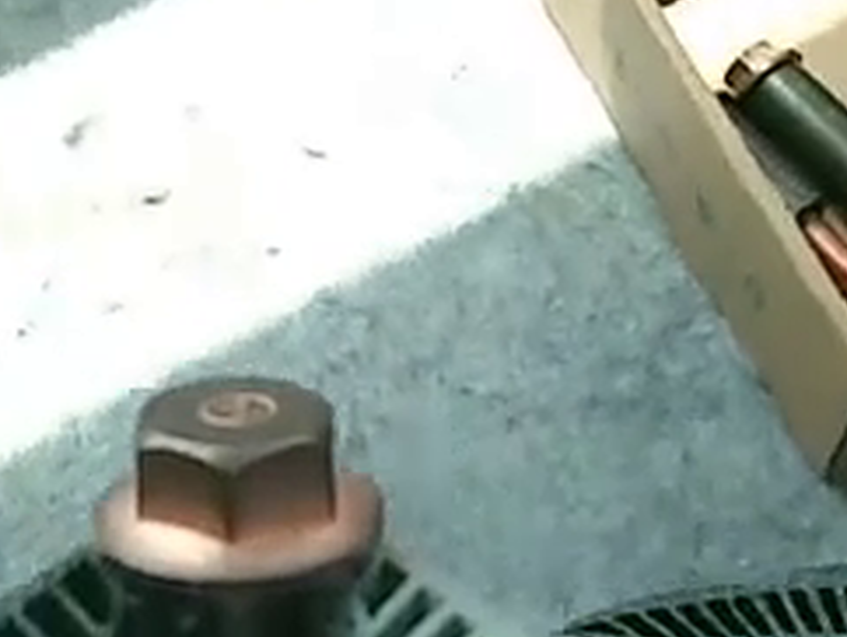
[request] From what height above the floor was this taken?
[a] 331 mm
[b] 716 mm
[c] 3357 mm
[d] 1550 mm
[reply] a
